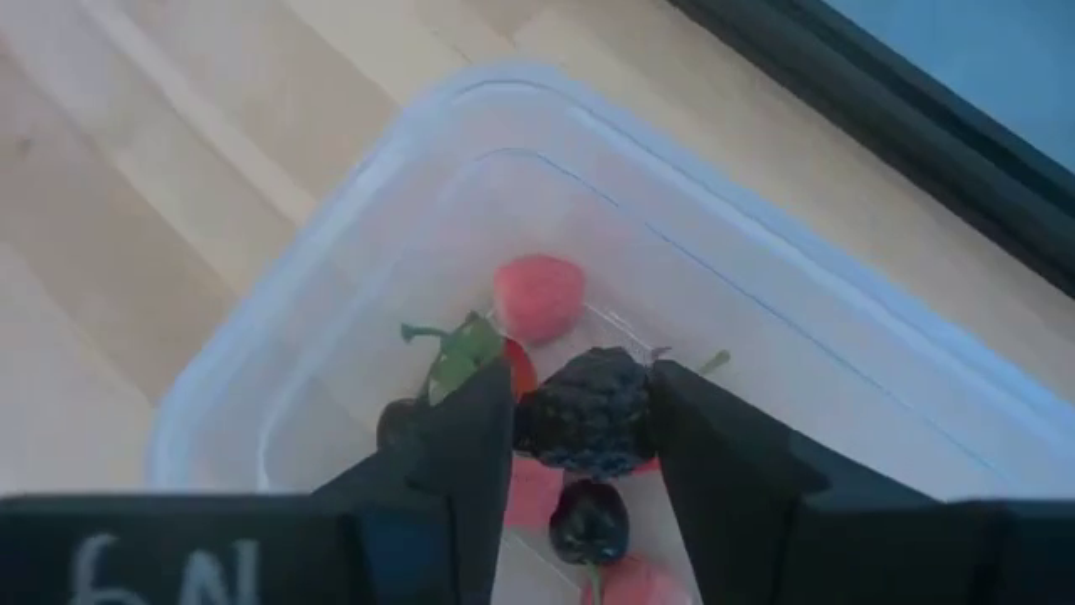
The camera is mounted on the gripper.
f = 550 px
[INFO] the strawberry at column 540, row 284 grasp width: 0.029 m
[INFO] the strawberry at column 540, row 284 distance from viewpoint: 0.173 m
